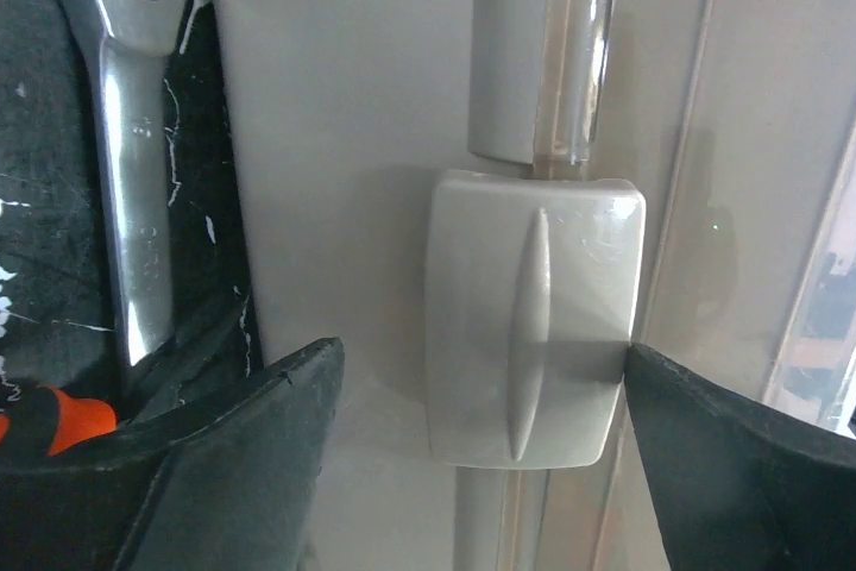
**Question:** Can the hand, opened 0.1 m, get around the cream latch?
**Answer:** Yes.

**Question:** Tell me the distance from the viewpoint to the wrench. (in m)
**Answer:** 0.139 m.

